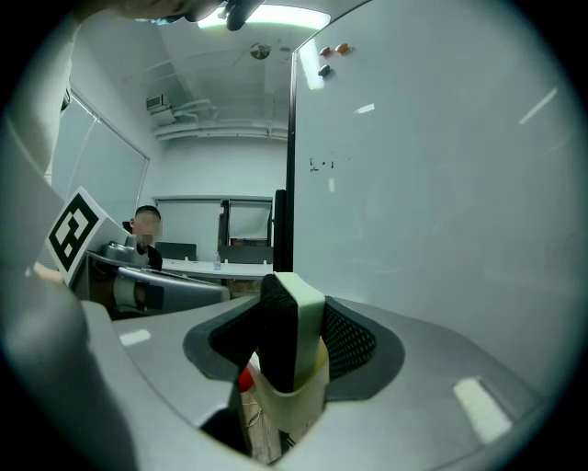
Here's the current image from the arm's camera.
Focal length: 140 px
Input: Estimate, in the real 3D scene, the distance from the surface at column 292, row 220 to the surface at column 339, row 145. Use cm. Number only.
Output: 12.8
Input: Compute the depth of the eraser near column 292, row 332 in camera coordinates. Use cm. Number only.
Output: 7.2
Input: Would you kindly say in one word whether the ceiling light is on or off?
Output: On
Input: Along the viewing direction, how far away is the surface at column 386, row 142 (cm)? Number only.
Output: 11.4
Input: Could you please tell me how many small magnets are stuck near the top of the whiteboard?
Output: Three magnets
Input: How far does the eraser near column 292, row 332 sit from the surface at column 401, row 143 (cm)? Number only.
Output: 18.4
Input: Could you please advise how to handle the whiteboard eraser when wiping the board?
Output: Hold it firmly by its sides and press its soft face flat and gently against the board as you wipe.
